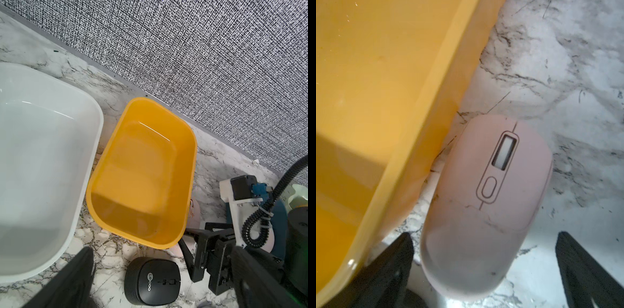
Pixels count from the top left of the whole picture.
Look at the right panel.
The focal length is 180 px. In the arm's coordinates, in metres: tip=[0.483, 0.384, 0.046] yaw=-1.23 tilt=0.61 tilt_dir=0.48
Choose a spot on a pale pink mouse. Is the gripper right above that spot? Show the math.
Pale pink mouse: pixel (485, 203)
Going straight down, the gripper lands at: (488, 246)
Gap right in the picture ≈ 0.000 m
Gap up in the picture ≈ 0.022 m
Picture right, in the arm's axes = (cos(yaw), sin(yaw)) = (cos(-1.23), sin(-1.23)) = (0.334, -0.942)
Picture up, in the arm's axes = (-sin(yaw), cos(yaw)) = (0.942, 0.334)
Move = gap right × picture right + gap up × picture up = 0.000 × (0.334, -0.942) + 0.022 × (0.942, 0.334) = (0.021, 0.007) m
Goal = tip + move = (0.483, 0.384) + (0.021, 0.007) = (0.504, 0.391) m
Length of the move = √(0.021² + 0.007²) = 0.022 m
Lined up (within 0.02 m)? 0.022 ≥ 0.02, so no
